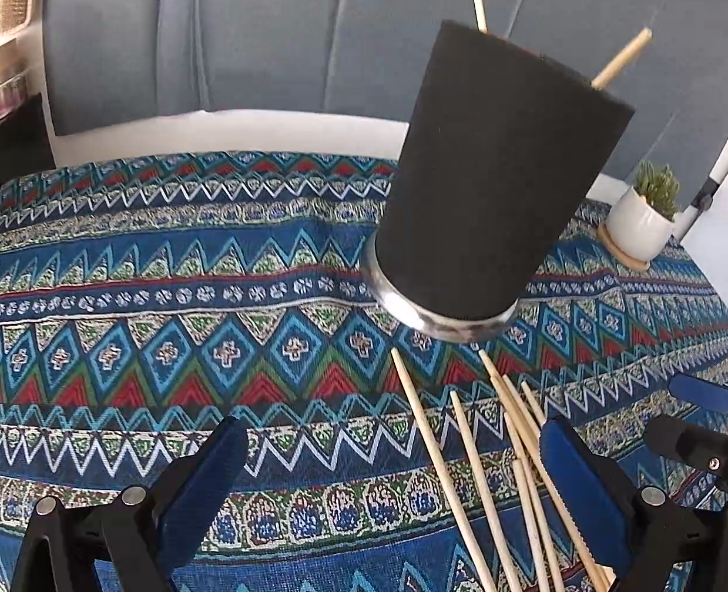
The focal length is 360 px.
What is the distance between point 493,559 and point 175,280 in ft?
0.788

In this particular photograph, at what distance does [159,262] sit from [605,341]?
0.340 meters

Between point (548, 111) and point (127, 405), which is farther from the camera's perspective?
point (127, 405)

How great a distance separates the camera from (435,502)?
0.489 ft

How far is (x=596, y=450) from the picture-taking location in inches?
7.01

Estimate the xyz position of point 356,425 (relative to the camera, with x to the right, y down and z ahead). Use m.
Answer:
(-0.004, 0.063, 0.169)

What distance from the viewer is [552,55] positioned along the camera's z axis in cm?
34.7

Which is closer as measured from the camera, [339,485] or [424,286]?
[339,485]

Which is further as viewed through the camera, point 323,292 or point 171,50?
point 171,50

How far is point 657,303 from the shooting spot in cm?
30.5

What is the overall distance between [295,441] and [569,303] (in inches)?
9.36

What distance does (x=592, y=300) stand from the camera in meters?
0.277

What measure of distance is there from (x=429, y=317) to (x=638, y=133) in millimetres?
555

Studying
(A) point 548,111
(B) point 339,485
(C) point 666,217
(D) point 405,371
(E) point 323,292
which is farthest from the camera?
(C) point 666,217

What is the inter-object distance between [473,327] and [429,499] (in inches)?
4.32

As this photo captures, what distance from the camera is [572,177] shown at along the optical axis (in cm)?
14.1

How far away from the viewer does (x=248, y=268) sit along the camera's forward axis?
0.227m

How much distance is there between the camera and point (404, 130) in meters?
0.433

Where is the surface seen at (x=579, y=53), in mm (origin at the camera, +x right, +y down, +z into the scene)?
(277, -334, 338)

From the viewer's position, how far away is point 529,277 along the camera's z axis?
20.7 cm

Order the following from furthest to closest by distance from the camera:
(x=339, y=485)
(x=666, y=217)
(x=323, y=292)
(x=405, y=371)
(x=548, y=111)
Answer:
(x=666, y=217), (x=323, y=292), (x=405, y=371), (x=339, y=485), (x=548, y=111)

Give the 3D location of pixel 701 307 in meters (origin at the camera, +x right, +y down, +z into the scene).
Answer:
(0.462, 0.006, 0.336)
